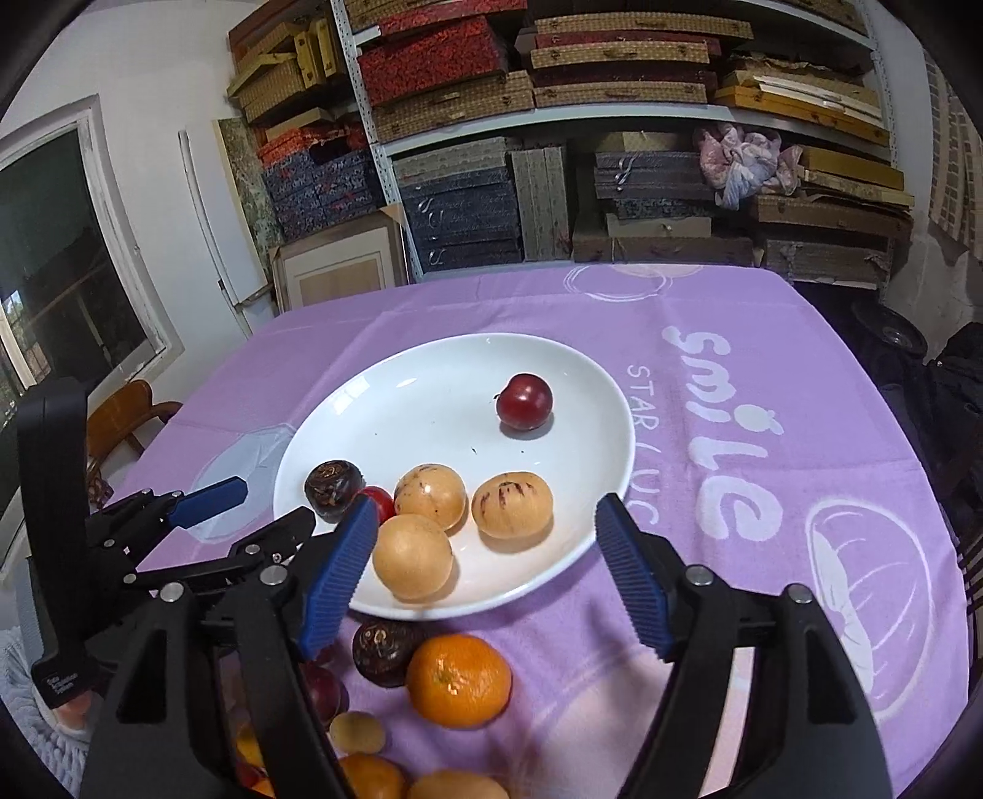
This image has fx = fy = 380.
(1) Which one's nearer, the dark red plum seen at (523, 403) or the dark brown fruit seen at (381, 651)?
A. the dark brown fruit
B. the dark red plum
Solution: A
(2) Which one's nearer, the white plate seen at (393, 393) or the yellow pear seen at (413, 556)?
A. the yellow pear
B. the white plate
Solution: A
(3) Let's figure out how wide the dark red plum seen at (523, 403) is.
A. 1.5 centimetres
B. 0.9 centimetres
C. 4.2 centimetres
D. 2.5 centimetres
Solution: C
